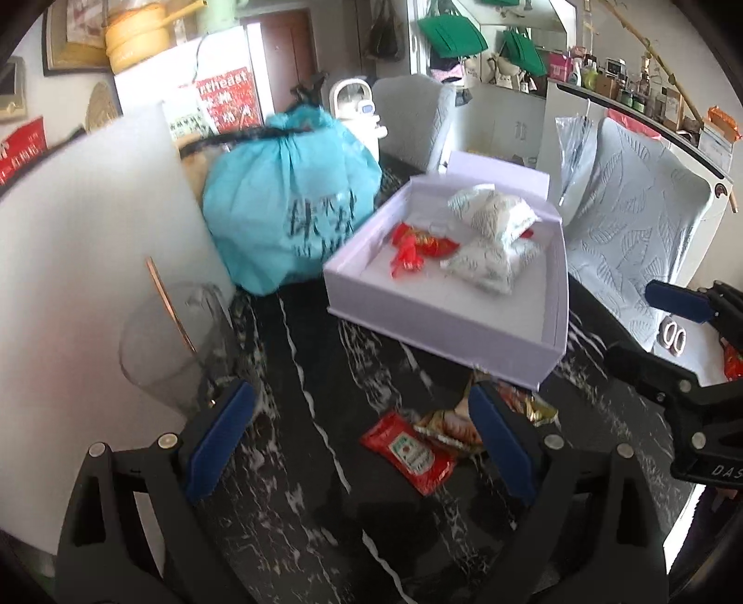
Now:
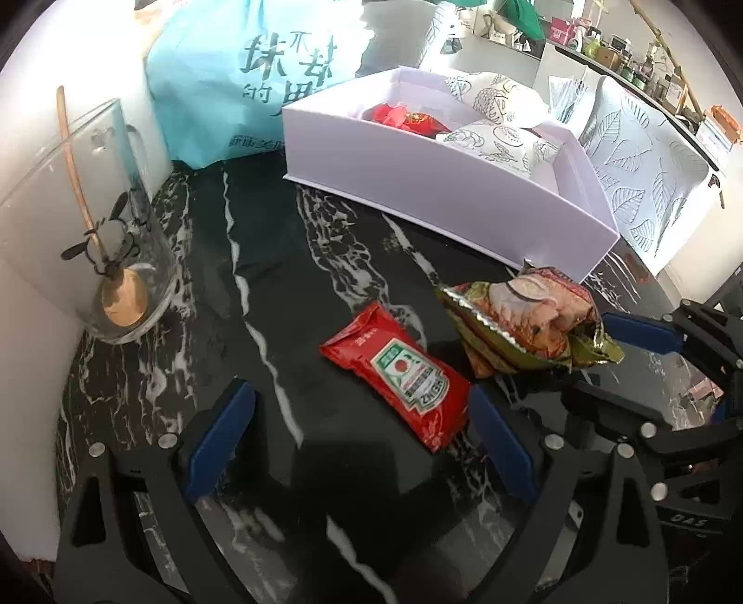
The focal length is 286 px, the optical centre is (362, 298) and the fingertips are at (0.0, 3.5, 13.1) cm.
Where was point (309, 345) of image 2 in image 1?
[353, 436]
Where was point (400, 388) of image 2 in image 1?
[405, 462]
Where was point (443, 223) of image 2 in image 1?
[442, 348]
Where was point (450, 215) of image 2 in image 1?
[445, 345]
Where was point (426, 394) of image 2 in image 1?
[420, 464]
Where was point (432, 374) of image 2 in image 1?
[424, 453]
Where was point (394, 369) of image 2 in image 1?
[402, 451]
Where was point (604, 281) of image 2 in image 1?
[574, 365]
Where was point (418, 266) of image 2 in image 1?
[422, 382]
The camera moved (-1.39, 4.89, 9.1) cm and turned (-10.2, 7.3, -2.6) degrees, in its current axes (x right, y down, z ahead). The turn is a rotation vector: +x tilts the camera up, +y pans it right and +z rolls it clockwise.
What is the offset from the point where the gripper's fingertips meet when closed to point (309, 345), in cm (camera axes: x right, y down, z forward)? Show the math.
Match in image 1: (353, 436)
Lens distortion: too large to triangulate
Estimated depth ≈ 13.1 cm
Right of the camera = (x - centre x) · depth / focal length = (309 - 362) · 13.1 / 286 = -2.4 cm
Down from the camera = (y - centre y) · depth / focal length = (345 - 298) · 13.1 / 286 = 2.2 cm
From the fingertips = (right, down, depth) - fingertips = (-2.4, 2.2, 13.1) - (0.0, 3.5, 13.1) = (-2.4, -1.3, 0.0) cm
Would the fingertips close on that exact spot? maybe
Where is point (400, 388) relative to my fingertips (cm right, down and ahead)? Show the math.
Match in image 1: (405, 462)
Lens distortion: too large to triangulate
Estimated depth ≈ 11.5 cm
Right of the camera ≈ 1.6 cm
Down from the camera ≈ 3.8 cm
From the fingertips = (right, down, depth) - fingertips = (1.6, 3.8, 11.5) - (0.0, 3.5, 13.1) = (1.6, 0.3, -1.6) cm
Would the fingertips close on that exact spot? yes
